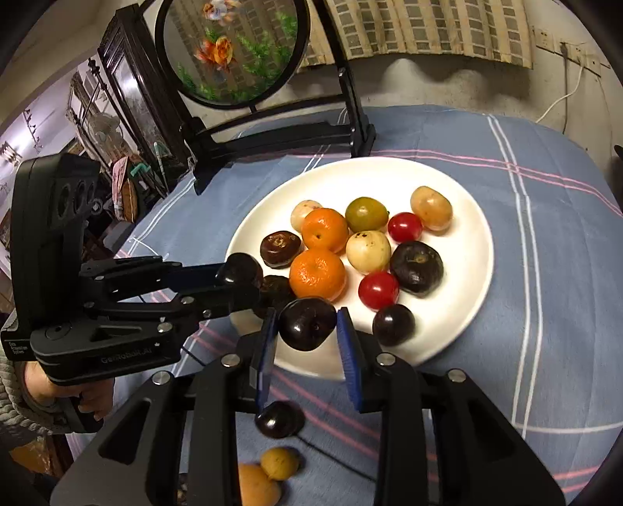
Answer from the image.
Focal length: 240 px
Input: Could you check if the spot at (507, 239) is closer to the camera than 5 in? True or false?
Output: False.
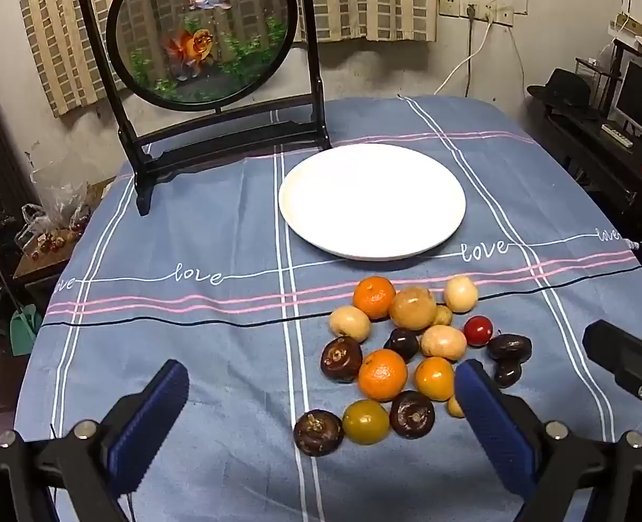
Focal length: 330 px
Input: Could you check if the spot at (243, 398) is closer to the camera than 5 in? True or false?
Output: False.
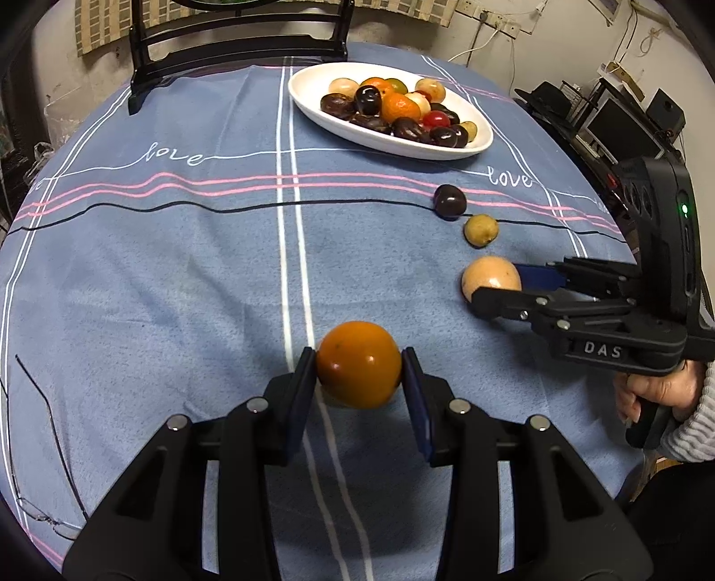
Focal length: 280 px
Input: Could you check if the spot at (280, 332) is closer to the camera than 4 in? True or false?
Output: False.
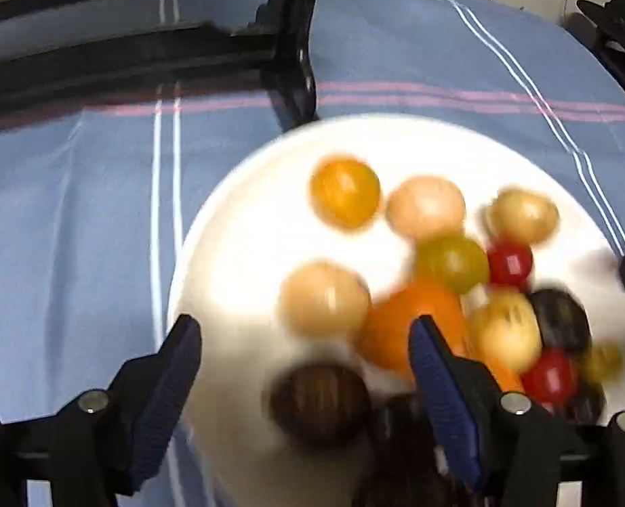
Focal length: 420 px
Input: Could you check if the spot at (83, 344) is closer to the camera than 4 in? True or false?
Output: False.
